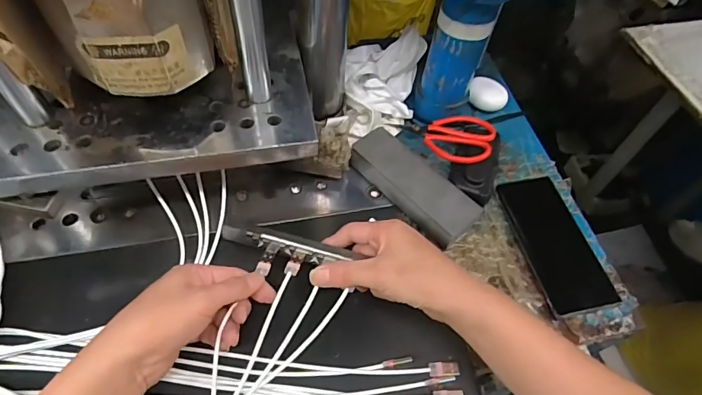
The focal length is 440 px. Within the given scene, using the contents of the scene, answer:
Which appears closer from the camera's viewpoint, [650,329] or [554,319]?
[554,319]

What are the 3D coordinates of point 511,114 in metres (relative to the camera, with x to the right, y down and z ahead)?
(0.216, -0.112, 0.592)

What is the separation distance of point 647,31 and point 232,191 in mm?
759

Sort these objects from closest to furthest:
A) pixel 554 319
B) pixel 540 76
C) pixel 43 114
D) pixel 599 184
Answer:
pixel 43 114
pixel 554 319
pixel 599 184
pixel 540 76

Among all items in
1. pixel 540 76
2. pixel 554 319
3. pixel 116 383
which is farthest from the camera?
pixel 540 76

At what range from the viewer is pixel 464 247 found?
0.472 metres

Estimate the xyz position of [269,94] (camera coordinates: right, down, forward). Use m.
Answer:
(-0.076, -0.096, 0.413)

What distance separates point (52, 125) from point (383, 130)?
0.336m

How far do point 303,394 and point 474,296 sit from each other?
0.566 feet

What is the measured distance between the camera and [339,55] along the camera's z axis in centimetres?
47.2

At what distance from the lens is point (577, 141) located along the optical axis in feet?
5.605

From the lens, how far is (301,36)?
18.10 inches

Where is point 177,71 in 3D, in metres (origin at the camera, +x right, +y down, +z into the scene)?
(-0.139, -0.101, 0.353)

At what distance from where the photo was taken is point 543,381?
335 mm

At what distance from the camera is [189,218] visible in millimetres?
452

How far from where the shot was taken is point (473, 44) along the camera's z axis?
0.469m

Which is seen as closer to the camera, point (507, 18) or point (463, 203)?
point (463, 203)

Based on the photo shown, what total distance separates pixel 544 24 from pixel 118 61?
1610mm

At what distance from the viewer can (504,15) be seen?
171.5 centimetres

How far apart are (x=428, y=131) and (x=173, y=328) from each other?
1.171ft

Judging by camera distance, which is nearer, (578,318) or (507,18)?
(578,318)

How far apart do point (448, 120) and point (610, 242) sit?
104.0 cm

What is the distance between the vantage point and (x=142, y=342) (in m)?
0.312
